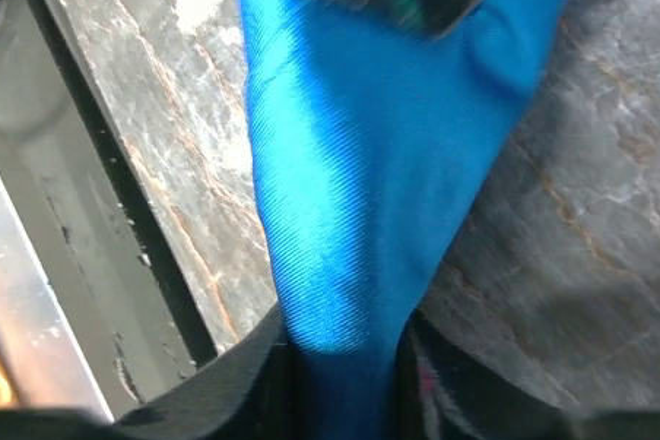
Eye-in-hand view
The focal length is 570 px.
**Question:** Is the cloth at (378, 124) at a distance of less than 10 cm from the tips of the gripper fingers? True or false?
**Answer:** true

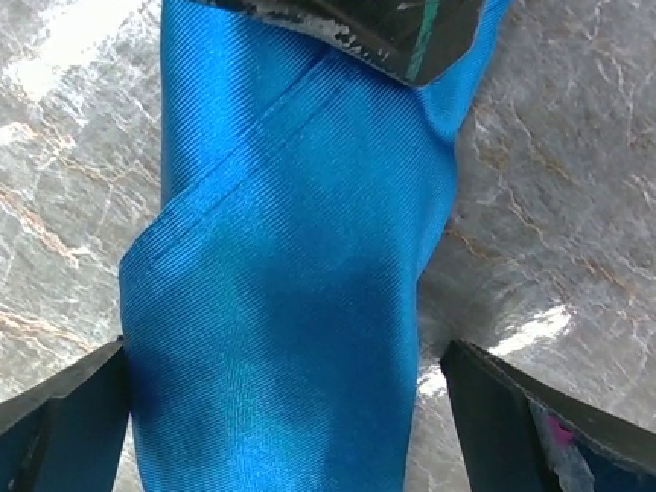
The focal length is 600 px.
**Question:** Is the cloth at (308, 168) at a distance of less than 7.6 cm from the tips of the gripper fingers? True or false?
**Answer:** true

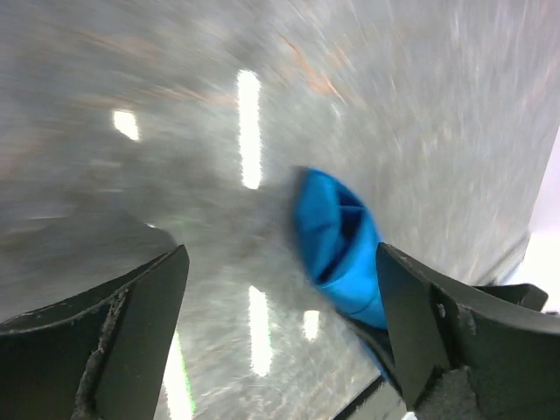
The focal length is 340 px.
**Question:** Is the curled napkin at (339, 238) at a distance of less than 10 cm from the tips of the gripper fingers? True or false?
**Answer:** true

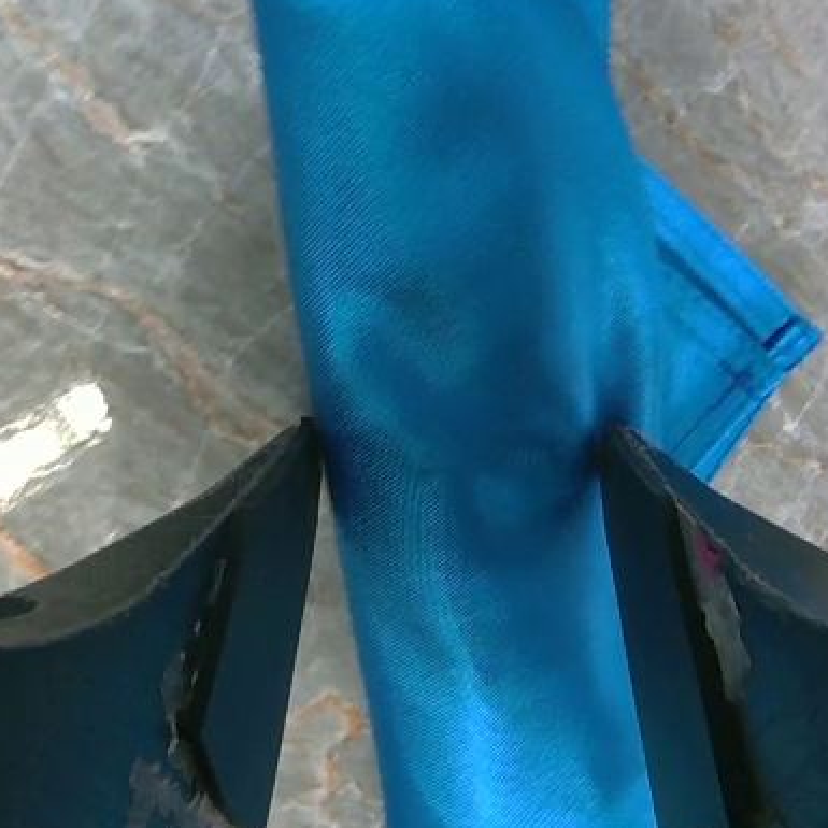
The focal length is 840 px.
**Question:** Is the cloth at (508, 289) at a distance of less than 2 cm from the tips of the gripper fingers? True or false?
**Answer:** false

